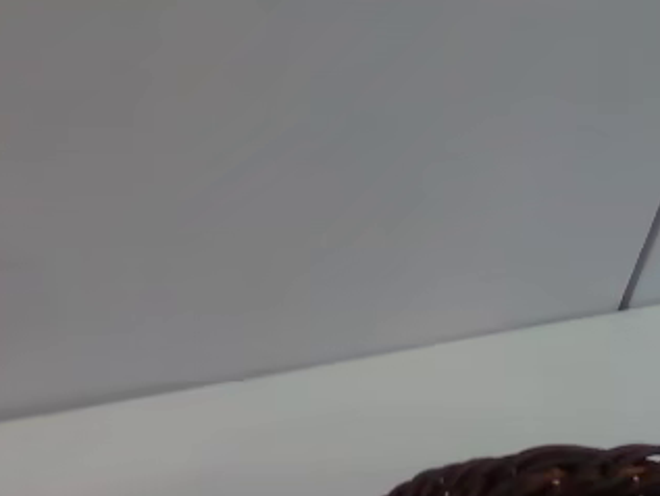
So how far away from us is the surface at (556,384) in this picture? (in millimeters) Answer in JSON.

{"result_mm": 521}

Judge whether the surface at (263,338) lies more than 600 millimeters away from the camera. Answer in JSON.

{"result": false}

I want to know how far the surface at (315,63) is from the camera. (in millimeters) Answer in JSON.

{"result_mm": 413}

